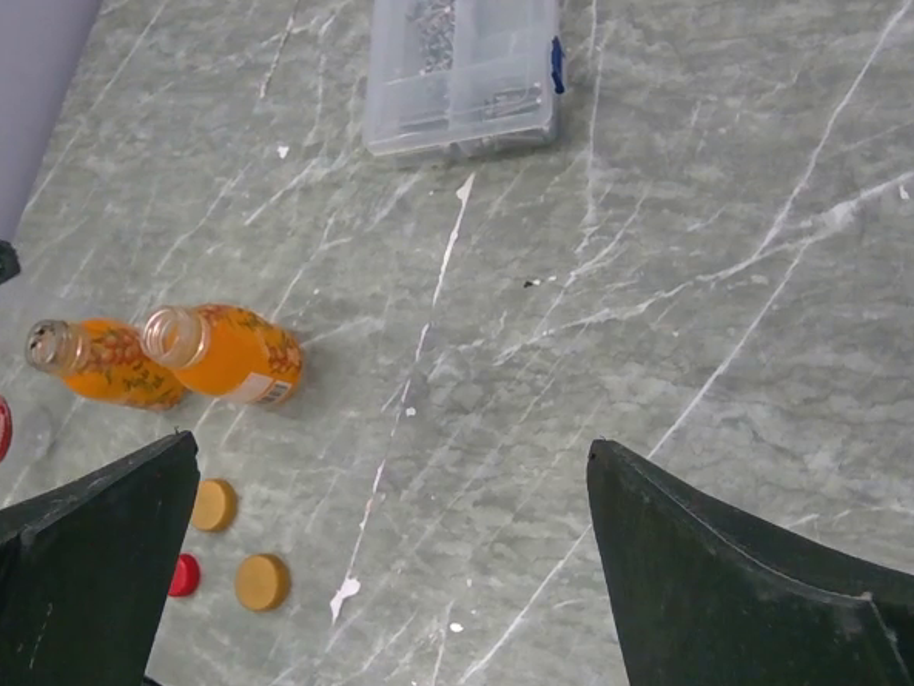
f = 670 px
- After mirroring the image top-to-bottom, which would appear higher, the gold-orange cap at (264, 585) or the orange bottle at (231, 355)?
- The gold-orange cap
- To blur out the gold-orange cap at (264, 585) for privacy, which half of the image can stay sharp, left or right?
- Right
